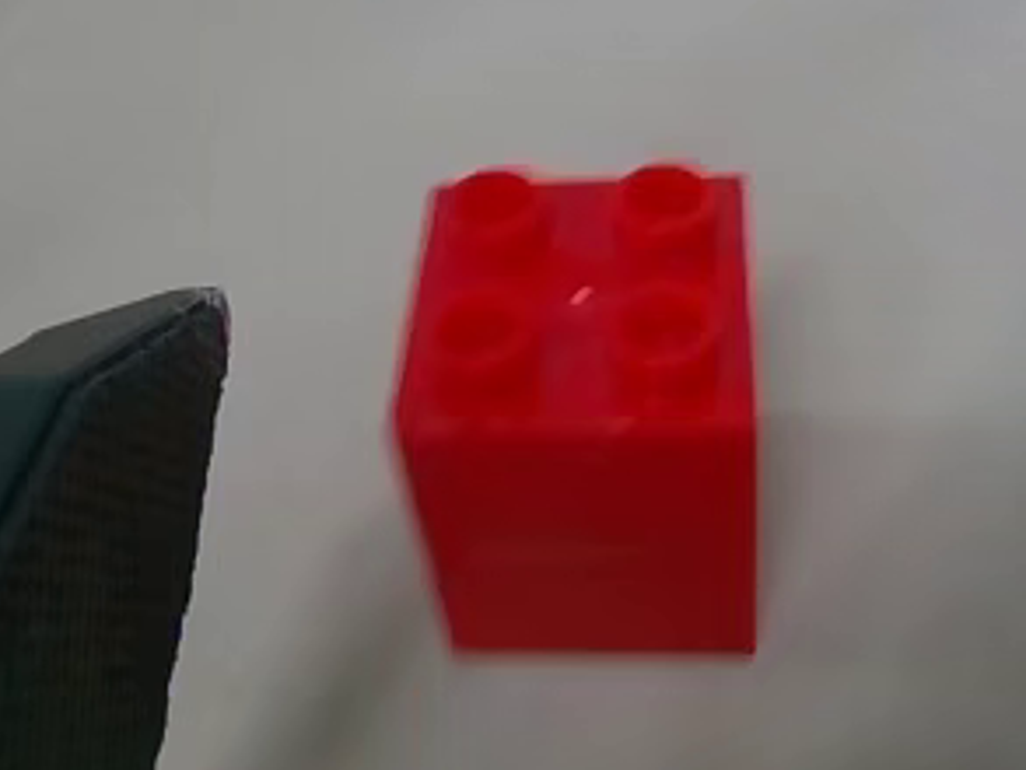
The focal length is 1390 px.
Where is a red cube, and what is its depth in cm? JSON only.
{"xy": [579, 407], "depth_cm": 11.0}
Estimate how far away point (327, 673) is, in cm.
13.0
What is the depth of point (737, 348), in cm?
11.4
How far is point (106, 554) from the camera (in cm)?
7.6
